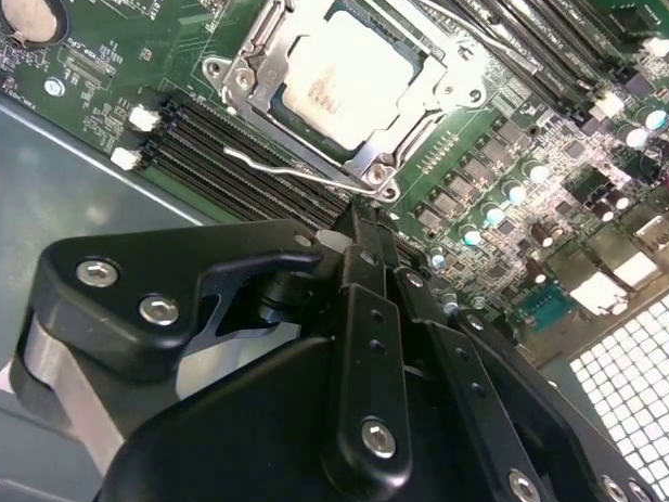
Q1. which of point (399, 306) and the pale silvery cpu seen at (342, 75) does the camera see from farther away
A1. pale silvery cpu seen at (342, 75)

Q2. which of point (320, 309) and point (264, 72) does the camera see from farther away
A2. point (264, 72)

Q3. which of the grey metal cpu cover seen at (251, 64) and point (41, 359) does the camera see from farther away
A3. grey metal cpu cover seen at (251, 64)

